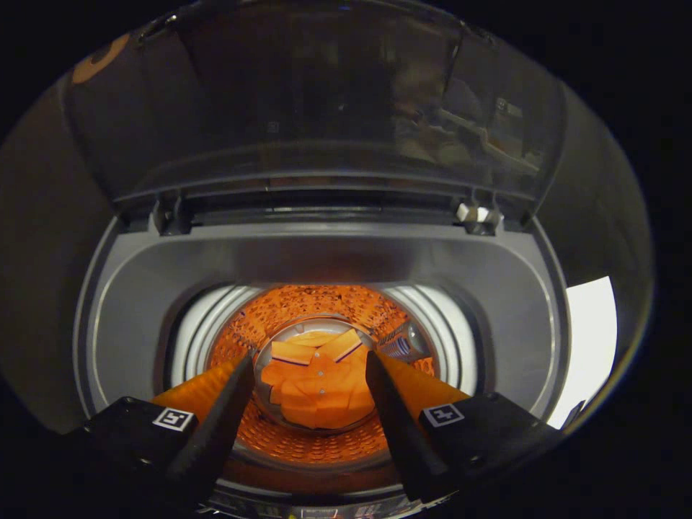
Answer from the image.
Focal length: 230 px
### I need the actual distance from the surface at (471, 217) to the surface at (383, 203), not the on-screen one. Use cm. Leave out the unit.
7.2

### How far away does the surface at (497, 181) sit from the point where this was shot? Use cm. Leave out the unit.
14.4

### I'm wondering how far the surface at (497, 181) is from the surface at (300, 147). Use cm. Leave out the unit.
15.0

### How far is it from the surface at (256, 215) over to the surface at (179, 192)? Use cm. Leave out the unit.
6.2

